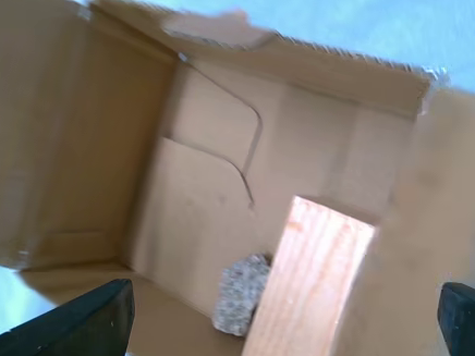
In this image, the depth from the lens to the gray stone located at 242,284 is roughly 312 mm.
